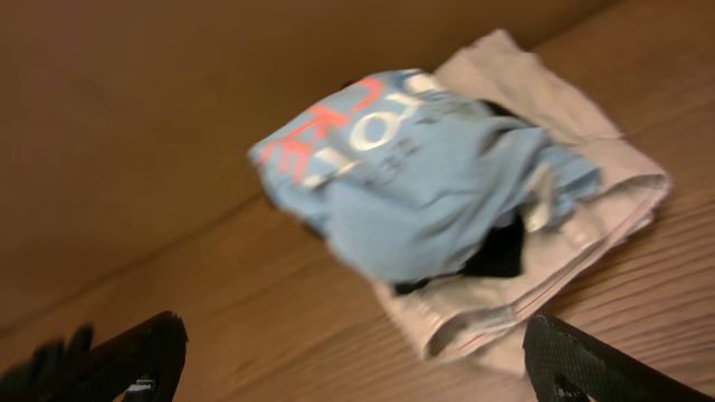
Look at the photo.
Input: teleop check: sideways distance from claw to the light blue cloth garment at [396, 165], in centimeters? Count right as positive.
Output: 2.8
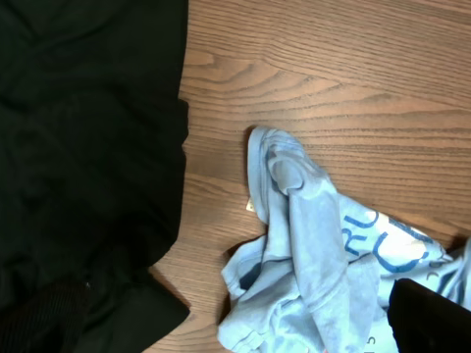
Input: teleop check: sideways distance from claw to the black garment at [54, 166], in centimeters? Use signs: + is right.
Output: -18.3
